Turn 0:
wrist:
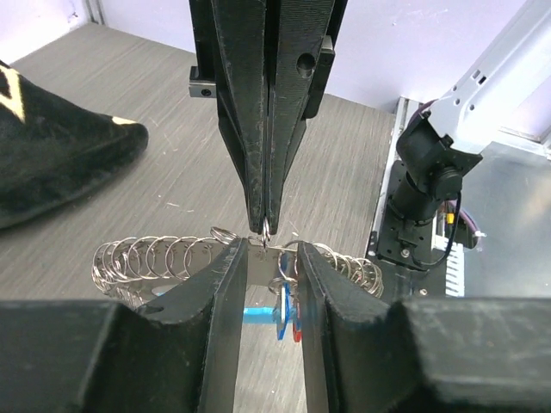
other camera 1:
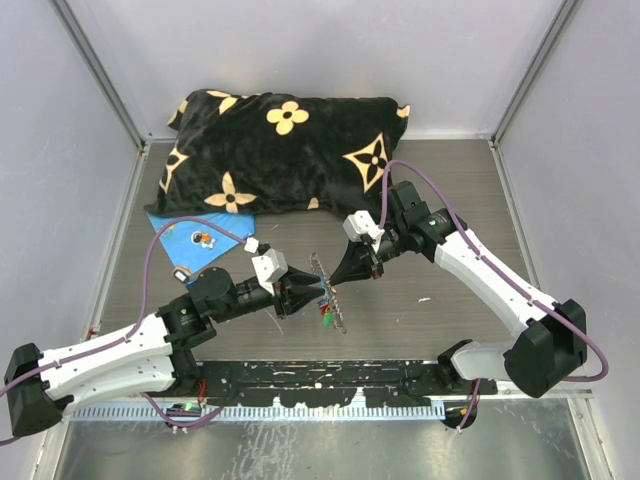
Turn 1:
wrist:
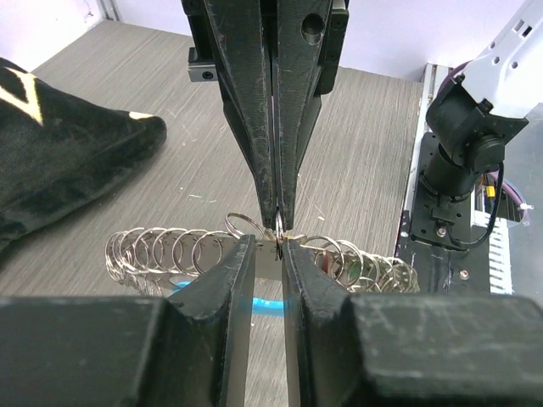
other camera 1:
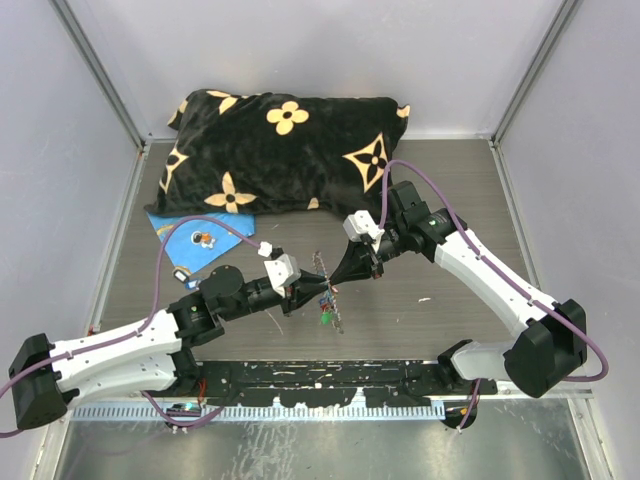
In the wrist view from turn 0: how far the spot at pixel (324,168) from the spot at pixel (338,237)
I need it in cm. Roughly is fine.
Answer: roughly 13 centimeters
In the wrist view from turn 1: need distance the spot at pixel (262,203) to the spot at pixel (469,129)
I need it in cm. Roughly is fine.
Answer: roughly 29 centimeters
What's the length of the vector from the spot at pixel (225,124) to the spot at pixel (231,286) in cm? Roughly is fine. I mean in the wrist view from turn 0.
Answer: roughly 12 centimeters
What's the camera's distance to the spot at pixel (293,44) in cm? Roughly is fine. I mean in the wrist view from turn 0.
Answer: roughly 14 centimeters
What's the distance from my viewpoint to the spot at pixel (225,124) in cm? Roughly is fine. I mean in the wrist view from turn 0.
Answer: roughly 19 centimeters
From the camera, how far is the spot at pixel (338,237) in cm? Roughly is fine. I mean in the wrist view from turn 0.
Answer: roughly 46 centimeters
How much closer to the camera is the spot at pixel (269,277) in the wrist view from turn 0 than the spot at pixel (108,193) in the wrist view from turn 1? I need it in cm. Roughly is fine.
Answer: 28 centimeters
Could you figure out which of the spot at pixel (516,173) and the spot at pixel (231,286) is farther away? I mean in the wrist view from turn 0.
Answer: the spot at pixel (516,173)
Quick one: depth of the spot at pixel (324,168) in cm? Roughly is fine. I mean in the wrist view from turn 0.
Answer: roughly 54 centimeters
